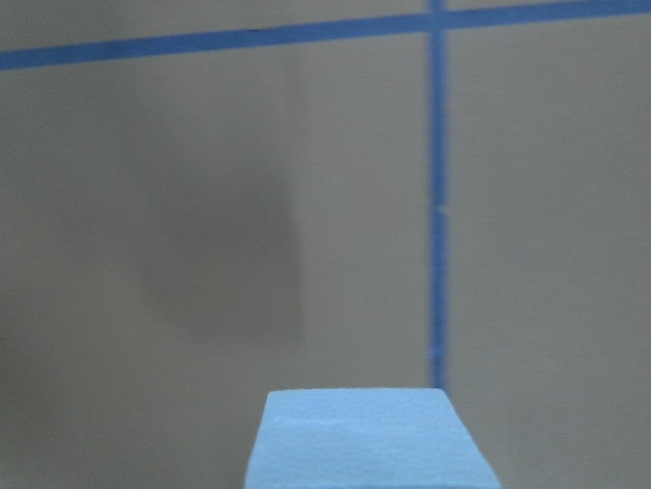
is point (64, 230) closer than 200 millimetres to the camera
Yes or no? No.
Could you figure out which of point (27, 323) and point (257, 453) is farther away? Of point (27, 323) and point (257, 453), the more distant from the viewpoint is point (27, 323).
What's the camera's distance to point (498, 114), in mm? The z-distance from the camera to point (498, 114) is 245 millimetres.
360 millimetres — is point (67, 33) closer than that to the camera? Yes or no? Yes.
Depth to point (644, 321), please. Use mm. The distance from the camera to point (644, 321) comes out to 267 millimetres.
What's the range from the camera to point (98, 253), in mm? In this image, the depth of point (98, 253) is roughly 263 millimetres.
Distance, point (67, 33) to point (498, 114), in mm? Point (498, 114) lies at a distance from point (67, 33) of about 229 millimetres.
